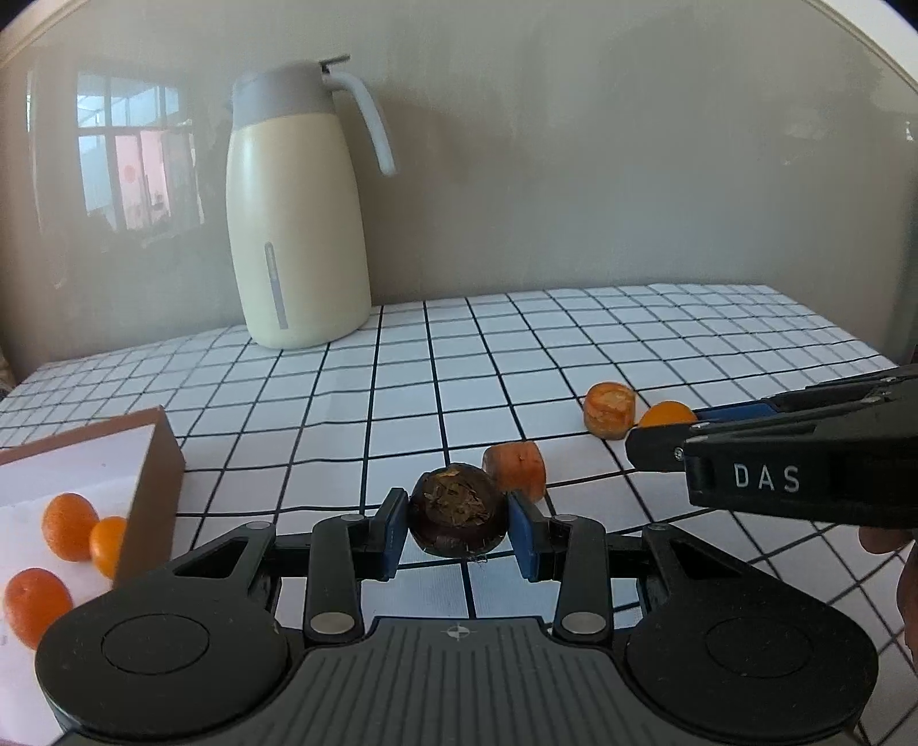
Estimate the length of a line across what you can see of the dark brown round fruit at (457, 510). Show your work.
Real size ≈ 3.4 cm
Endpoints: (457, 463), (457, 558)
Apparent size = 558 − 463 = 95 px
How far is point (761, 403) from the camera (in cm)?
15.2
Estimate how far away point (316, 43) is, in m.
0.325
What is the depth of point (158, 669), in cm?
4.1
